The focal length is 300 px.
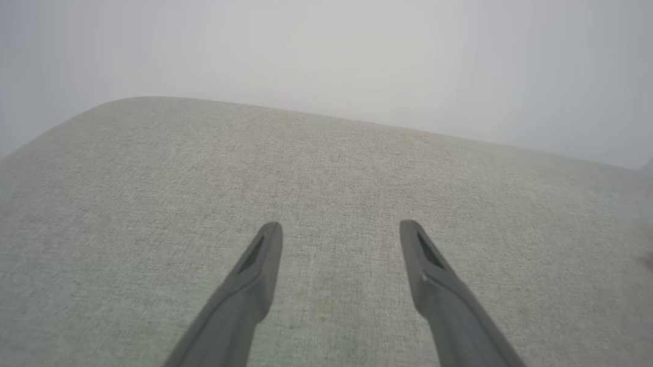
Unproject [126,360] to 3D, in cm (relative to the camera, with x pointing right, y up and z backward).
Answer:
(-9.6, -8.5, -14.4)

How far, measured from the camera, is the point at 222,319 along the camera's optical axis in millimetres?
67

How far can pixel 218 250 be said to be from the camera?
194mm

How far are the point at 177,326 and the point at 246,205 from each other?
0.298 ft

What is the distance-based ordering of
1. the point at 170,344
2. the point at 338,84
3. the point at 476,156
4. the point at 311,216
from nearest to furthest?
the point at 170,344, the point at 311,216, the point at 476,156, the point at 338,84

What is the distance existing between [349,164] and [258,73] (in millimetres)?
348

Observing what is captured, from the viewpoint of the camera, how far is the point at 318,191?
0.786ft

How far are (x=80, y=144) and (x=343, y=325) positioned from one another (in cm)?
28.9

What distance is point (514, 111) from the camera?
0.543 m

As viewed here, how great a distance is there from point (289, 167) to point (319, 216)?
67 millimetres

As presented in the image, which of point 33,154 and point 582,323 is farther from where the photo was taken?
point 33,154

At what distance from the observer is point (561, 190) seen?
25.9 cm

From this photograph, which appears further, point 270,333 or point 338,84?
point 338,84

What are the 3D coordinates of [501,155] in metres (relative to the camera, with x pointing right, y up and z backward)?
(0.182, 0.030, -0.297)

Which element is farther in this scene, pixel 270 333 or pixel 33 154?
pixel 33 154

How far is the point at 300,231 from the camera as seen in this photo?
20.8cm

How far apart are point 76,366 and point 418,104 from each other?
0.553 metres

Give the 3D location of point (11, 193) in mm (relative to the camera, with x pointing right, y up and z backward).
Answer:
(-235, -8, -223)

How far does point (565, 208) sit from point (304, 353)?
0.242 metres

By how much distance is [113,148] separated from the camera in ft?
0.913

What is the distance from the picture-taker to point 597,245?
206mm

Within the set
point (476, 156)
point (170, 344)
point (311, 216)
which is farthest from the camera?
point (476, 156)

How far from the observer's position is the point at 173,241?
197 millimetres
